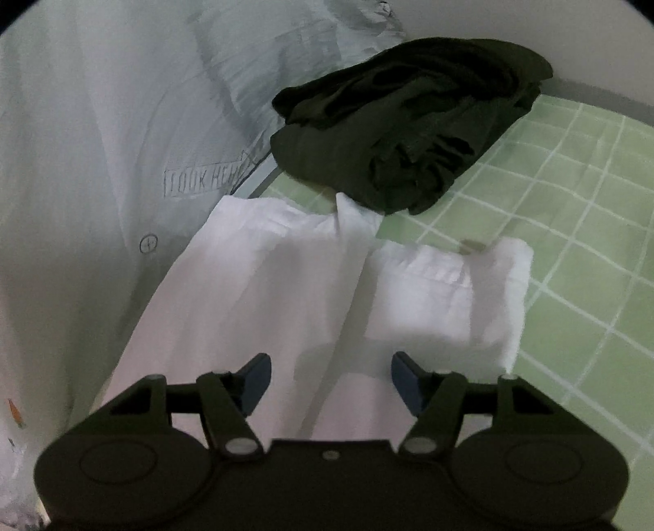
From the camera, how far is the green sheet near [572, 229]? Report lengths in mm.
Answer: about 146 millimetres
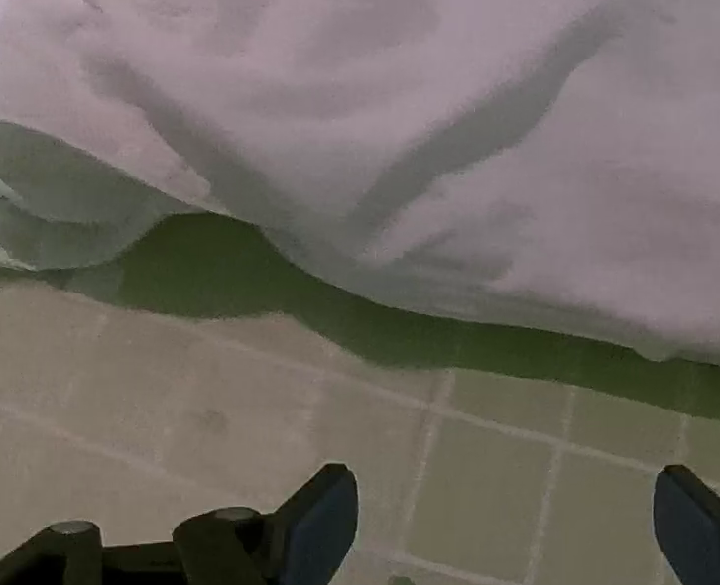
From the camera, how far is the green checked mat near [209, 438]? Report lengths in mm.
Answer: about 216 millimetres
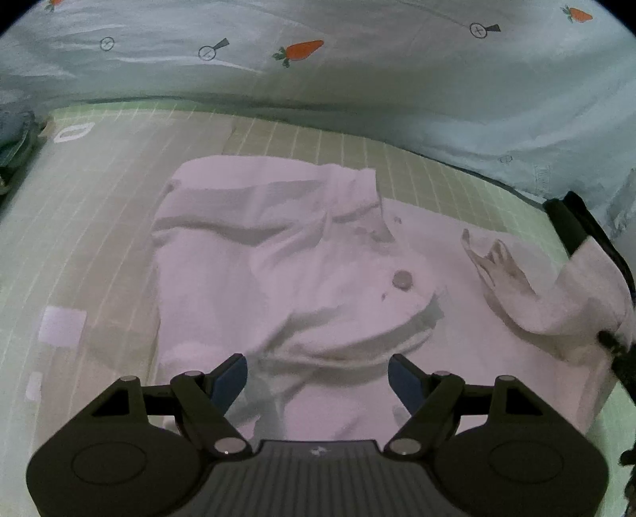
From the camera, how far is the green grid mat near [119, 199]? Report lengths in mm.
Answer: about 286 millimetres
